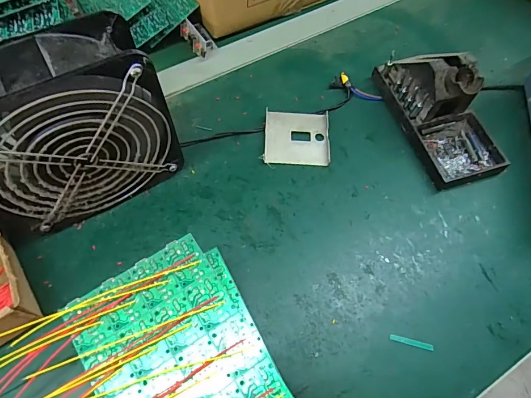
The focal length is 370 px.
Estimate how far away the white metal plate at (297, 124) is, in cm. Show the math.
Edge pixels: (264, 137), (329, 137)
Actual size ≈ 6.9 cm
Size in the image = 329 − 264 = 65 px
Distance = focal length × actual size ÷ size in the image = 370 × 6.9 ÷ 65 = 39.3 cm
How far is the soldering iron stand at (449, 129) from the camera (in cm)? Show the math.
Edge pixels: (419, 55), (459, 185)
Actual size ≈ 14.1 cm
Size in the image = √((459 − 419)² + (185 − 55)²) = 136 px
Distance = focal length × actual size ÷ size in the image = 370 × 14.1 ÷ 136 = 38.4 cm
